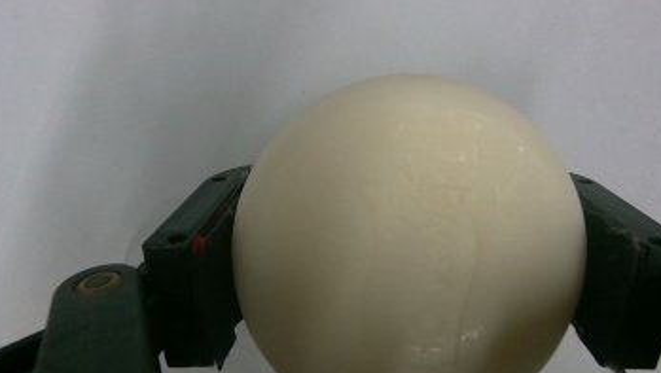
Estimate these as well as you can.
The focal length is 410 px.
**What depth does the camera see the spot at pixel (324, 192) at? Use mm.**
70mm

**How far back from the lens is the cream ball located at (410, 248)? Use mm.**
68mm

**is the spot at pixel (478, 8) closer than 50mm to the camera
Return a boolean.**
False

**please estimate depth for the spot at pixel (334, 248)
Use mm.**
70mm

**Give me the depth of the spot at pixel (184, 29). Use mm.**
133mm

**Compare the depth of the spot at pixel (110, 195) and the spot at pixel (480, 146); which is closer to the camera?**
The spot at pixel (480, 146)

